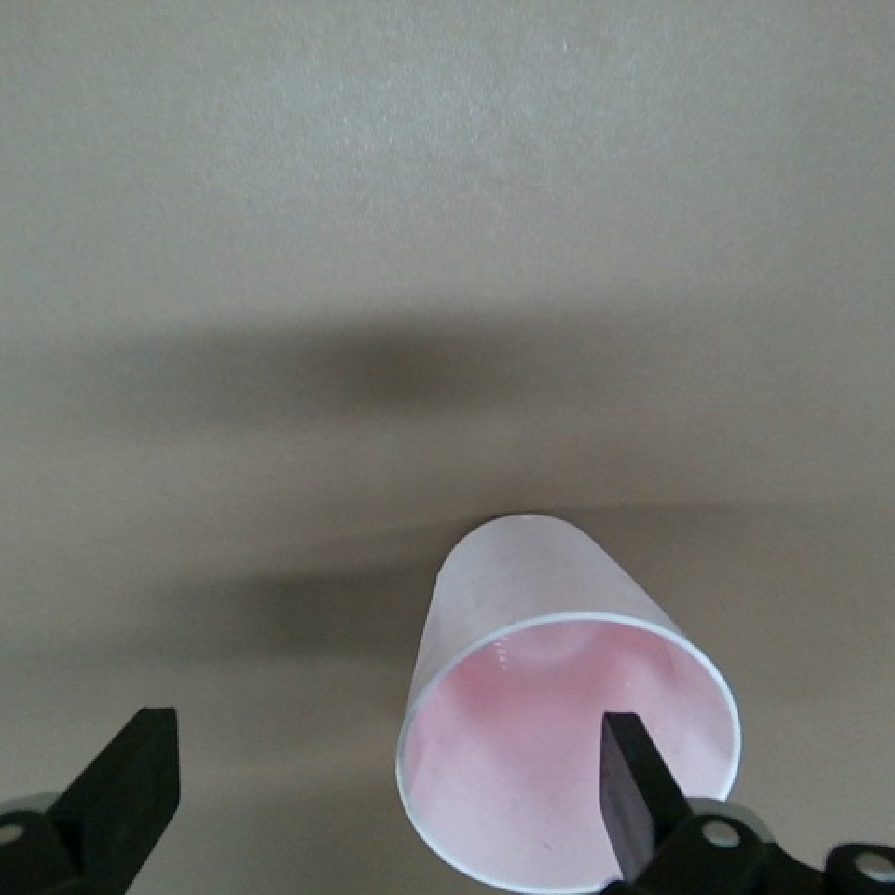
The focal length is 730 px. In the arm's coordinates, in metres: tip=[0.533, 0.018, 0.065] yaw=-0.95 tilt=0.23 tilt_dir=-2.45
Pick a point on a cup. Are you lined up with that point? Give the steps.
Cup: at (541, 642)
Where the gripper would land: (392, 728)
Offset right in the picture: about 0.045 m
Offset up in the picture: about -0.023 m (measured in the arm's xy plane; from this camera angle, the point appears above the landing spot)
Picture right, in the arm's axes = (cos(yaw), sin(yaw)) = (cos(-0.95), sin(-0.95)) = (0.582, -0.813)
Picture up, in the arm's axes = (-sin(yaw), cos(yaw)) = (0.813, 0.582)
Move = offset right * picture right + offset up * picture up = 0.045 * (0.582, -0.813) + (-0.023) * (0.813, 0.582) = (0.007, -0.050) m
New position = tip + move = (0.533, 0.018) + (0.007, -0.050) = (0.540, -0.032) m
Length of the move = sqrt(0.007^2 + (-0.050)^2) = 0.050 m
Lined up (within 0.02 m)? 0.050 >= 0.02, so no
